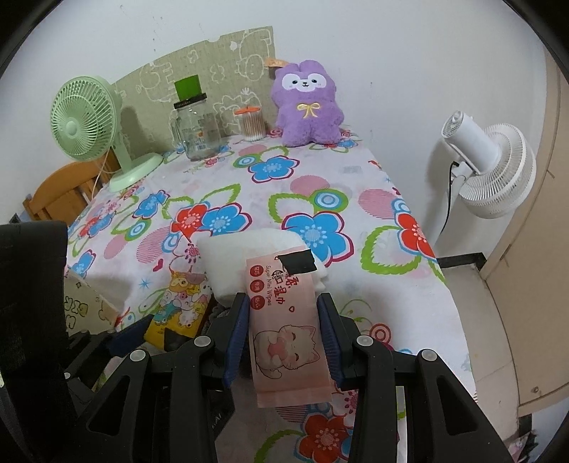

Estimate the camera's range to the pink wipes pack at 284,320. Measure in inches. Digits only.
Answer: 4.4
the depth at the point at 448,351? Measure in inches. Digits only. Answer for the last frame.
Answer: 4.7
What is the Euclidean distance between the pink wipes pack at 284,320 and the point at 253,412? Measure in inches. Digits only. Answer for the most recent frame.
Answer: 3.1
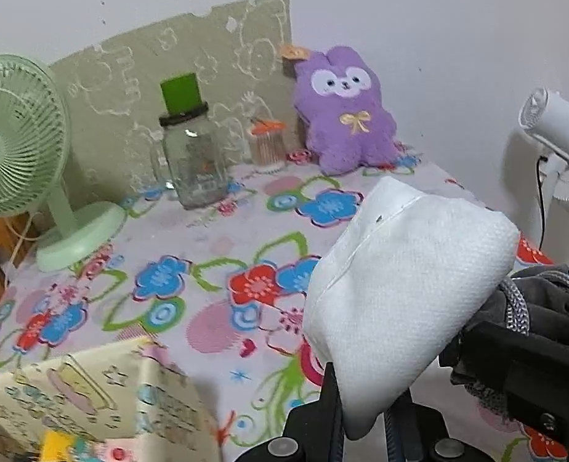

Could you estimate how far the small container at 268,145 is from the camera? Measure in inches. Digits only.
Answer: 23.0
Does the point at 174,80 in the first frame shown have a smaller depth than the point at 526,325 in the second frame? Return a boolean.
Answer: False
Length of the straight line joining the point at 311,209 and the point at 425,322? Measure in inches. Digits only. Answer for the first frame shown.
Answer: 6.9
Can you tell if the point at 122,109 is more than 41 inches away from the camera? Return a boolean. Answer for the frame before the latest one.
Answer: False
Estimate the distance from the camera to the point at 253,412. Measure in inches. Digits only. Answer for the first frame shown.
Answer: 4.6
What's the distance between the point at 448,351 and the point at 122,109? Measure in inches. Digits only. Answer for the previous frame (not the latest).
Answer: 32.9
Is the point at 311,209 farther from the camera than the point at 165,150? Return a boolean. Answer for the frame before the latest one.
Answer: False
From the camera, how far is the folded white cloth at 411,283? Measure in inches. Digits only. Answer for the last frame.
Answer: 3.7
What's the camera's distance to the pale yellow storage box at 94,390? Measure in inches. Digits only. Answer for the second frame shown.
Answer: 7.7
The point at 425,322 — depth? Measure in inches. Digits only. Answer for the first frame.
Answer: 5.6
